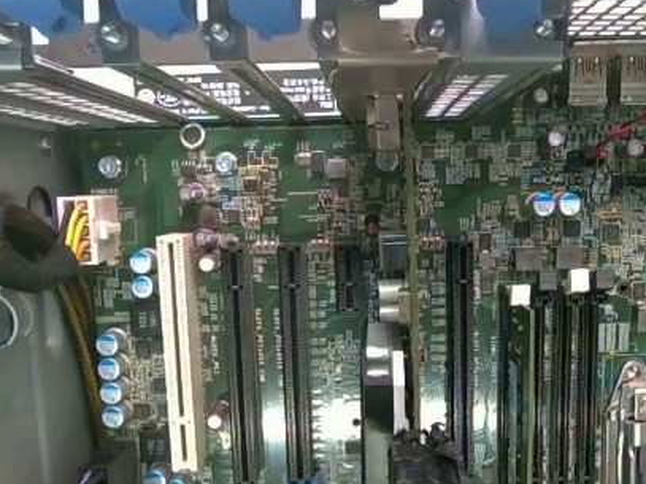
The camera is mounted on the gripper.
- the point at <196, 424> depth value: 0.228 meters.
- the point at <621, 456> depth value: 0.226 meters.
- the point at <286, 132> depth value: 0.230 meters.
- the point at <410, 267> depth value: 0.165 meters.
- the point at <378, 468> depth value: 0.167 meters.
